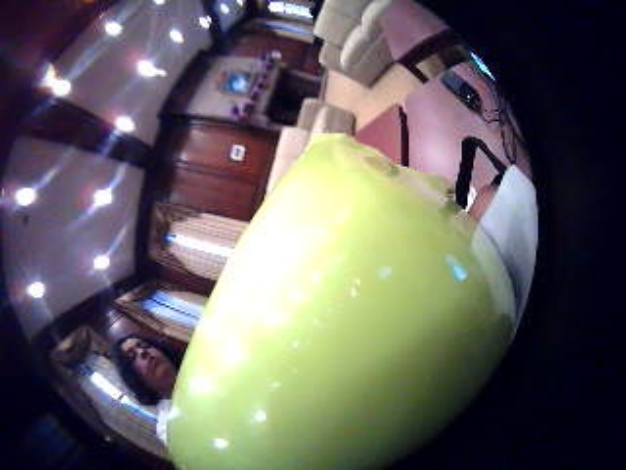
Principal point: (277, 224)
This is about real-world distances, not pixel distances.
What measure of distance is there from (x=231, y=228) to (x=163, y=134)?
3491mm

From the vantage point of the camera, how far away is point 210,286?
361.9 centimetres

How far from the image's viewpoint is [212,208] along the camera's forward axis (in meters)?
3.545

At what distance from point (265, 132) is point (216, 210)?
233.5 cm

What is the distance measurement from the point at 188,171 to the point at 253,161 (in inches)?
67.19

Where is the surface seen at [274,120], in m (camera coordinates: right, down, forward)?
(-0.073, -2.666, 3.376)

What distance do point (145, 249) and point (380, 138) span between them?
17.239 ft

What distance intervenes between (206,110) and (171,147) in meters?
1.399

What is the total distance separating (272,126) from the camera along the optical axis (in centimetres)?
340.7

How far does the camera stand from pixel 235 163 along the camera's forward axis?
350.2 cm

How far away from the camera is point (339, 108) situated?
1448mm

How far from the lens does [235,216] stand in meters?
3.600

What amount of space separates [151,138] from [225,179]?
102.74 inches

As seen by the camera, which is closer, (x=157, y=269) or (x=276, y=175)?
(x=276, y=175)

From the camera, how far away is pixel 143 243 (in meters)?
3.405

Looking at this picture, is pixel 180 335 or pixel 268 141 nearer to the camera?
pixel 180 335

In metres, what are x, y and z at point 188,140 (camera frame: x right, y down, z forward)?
(-2.377, -2.277, 3.338)

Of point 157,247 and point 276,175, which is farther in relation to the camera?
point 157,247

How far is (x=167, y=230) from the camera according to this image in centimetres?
343.6

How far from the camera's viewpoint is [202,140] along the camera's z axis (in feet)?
11.059

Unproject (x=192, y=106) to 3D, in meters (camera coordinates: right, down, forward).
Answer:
(-2.235, -3.118, 2.967)
